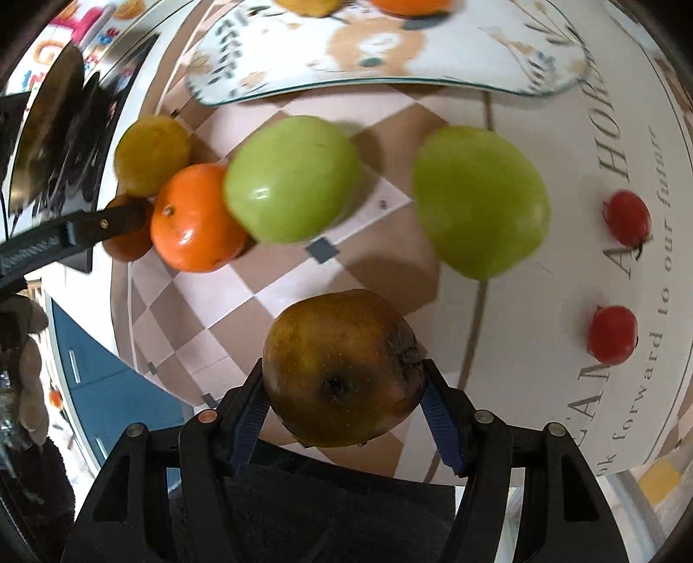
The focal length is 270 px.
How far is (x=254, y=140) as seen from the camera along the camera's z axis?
9.2 centimetres

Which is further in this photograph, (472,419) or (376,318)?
(376,318)

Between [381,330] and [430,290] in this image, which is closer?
[381,330]

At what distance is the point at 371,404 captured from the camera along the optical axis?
8.3 centimetres

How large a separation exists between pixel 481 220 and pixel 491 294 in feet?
0.188

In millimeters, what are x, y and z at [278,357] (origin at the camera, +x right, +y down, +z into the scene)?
(-23, 22, 89)

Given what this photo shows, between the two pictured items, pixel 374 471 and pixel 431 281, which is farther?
pixel 374 471

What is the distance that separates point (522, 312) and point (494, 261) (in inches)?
2.17

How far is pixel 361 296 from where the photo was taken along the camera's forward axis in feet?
0.334

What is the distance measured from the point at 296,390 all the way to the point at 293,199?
6.8cm

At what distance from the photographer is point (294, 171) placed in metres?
0.089

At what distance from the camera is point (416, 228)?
0.407 feet

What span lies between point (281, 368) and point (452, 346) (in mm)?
84

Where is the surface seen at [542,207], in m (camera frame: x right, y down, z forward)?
(0.068, -0.030, 0.070)

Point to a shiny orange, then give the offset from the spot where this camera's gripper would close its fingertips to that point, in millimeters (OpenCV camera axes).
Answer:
(197, 218), offset (-71, -72, -19)

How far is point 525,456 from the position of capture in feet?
0.184

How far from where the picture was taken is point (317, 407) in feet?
0.269

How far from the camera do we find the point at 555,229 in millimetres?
102
